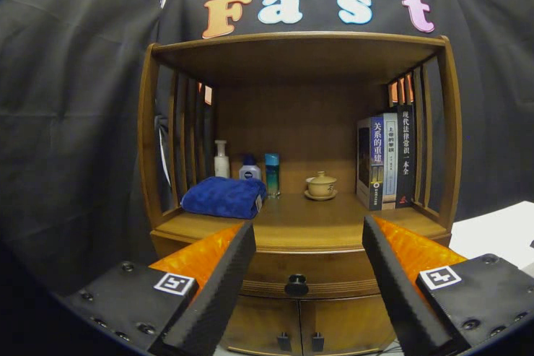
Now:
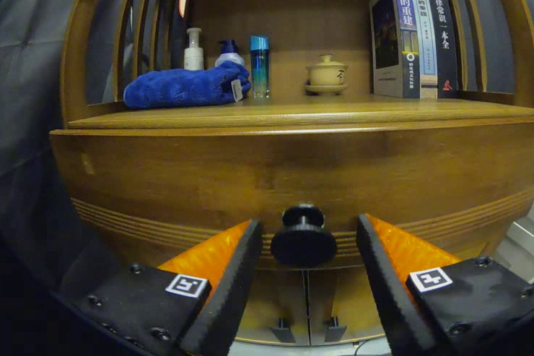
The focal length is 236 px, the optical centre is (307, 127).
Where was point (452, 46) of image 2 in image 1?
[411, 170]
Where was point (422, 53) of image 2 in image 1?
[386, 181]
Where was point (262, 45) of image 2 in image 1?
[274, 162]
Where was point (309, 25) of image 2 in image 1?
[309, 140]
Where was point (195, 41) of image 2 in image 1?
[223, 151]
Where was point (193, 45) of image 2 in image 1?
[221, 154]
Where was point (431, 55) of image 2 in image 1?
[393, 181]
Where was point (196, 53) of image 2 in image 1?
[224, 162]
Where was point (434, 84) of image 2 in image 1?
[393, 200]
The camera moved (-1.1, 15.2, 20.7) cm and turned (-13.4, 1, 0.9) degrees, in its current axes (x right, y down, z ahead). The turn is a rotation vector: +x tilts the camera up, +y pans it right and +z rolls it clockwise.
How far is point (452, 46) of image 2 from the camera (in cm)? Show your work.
In image 1: (411, 170)
Lens distortion: too large to triangulate
Depth by eye ≈ 33.0 cm
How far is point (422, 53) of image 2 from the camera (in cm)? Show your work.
In image 1: (386, 181)
Lens distortion: too large to triangulate
Depth by eye ≈ 33.5 cm
